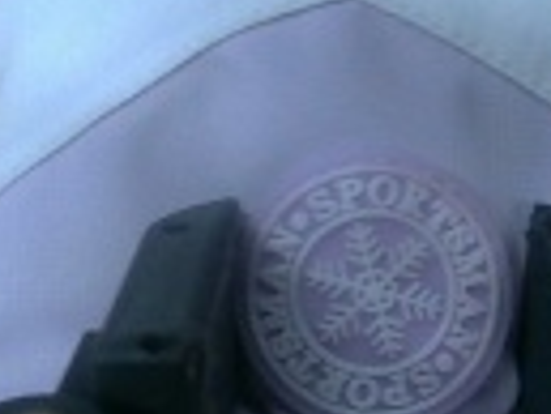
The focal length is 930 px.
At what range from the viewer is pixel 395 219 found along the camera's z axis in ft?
0.314

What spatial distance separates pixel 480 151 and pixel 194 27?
1.41 inches

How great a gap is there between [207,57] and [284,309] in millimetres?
31

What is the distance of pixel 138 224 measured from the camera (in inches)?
4.01

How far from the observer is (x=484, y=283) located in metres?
0.095

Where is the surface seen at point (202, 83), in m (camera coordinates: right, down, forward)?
(-0.008, -0.014, 0.105)

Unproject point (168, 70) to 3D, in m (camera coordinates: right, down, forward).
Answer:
(-0.012, -0.015, 0.106)

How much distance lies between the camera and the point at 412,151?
10.0cm

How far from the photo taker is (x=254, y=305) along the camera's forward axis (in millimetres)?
94

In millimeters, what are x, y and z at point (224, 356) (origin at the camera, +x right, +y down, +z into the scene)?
(-5, 14, 84)

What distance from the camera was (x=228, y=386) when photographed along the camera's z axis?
0.280 feet

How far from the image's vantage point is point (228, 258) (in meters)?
0.091

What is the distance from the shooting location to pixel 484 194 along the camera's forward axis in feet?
0.336

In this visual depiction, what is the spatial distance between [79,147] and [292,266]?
2.8cm

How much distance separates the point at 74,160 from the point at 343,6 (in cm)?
3.5

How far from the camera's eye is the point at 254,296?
9.4cm
